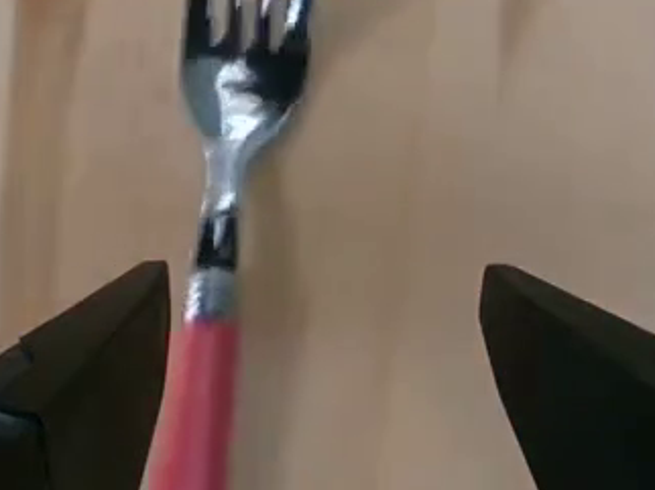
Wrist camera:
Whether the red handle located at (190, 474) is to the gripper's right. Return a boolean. False
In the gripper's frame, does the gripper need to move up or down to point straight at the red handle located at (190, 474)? Down
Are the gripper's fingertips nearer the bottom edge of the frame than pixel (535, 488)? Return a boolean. False
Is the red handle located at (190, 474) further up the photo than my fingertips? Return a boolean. False
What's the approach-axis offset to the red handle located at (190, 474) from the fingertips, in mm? Approximately 13mm
